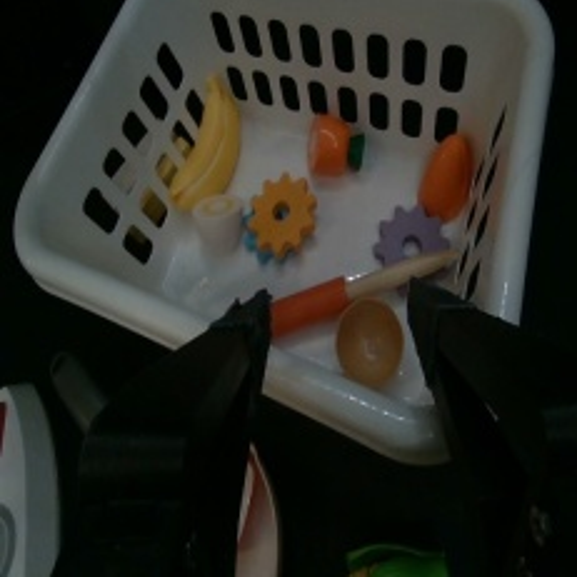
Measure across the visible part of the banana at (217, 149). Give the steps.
Actual size: about 3.5 cm
Opposite edges: (196, 141), (238, 157)
Size in pixels = sqrt((238 - 196)^2 + (157 - 141)^2) = 45 px
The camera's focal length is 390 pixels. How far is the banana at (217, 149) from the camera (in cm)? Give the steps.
Depth = focal length * actual size / size in pixels = 390 * 3.5 / 45 = 30.3 cm
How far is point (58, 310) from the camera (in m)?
0.344
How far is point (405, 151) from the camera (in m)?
0.307
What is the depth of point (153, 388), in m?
0.084
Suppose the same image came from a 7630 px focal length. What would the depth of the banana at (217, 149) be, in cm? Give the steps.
Depth = focal length * actual size / size in pixels = 7630 * 3.5 / 45 = 593.4 cm
